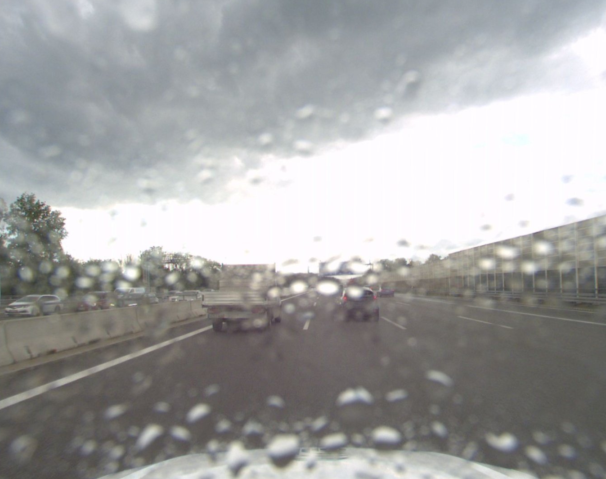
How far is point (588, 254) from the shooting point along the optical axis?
27931 millimetres

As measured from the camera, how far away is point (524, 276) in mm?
36539

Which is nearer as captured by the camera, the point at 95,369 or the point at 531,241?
the point at 95,369

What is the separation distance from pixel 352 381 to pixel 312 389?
804 millimetres

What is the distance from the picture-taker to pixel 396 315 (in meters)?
21.8

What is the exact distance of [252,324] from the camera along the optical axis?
1310cm

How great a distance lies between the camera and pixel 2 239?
236 feet

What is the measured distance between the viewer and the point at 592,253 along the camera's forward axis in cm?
2748

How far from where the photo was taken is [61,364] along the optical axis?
8.51 m

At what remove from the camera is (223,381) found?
6.87 meters

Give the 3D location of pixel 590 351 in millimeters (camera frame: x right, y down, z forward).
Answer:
(6431, 2494, 9535)

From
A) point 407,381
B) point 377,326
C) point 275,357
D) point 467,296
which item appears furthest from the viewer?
point 467,296

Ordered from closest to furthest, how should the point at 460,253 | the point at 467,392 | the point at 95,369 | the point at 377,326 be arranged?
1. the point at 467,392
2. the point at 95,369
3. the point at 377,326
4. the point at 460,253

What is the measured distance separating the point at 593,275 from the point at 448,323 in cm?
1608

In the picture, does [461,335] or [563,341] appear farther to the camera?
[461,335]

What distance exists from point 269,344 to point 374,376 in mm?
4747

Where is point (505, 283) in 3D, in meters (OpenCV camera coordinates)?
(18.97, 4.11, 40.45)

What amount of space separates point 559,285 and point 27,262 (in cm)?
8326

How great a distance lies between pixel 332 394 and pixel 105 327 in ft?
28.0

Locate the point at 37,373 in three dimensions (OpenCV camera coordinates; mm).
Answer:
(-4761, 2375, 7639)

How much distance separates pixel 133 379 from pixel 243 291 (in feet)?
22.6

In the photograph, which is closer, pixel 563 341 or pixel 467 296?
pixel 563 341

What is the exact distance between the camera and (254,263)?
1477cm
